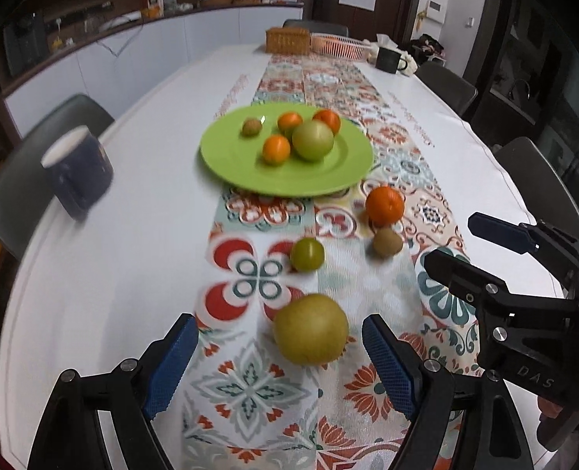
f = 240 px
The surface at <187, 390> and the surface at <379, 408> sit about fifteen centimetres from each other.
The surface at <165, 169> and the surface at <254, 213> sit about fifteen centimetres from each other.
The surface at <446, 296> and the surface at <189, 133> sit about forty centimetres from each other.
The depth at the surface at <165, 169> is twenty-seven centimetres.
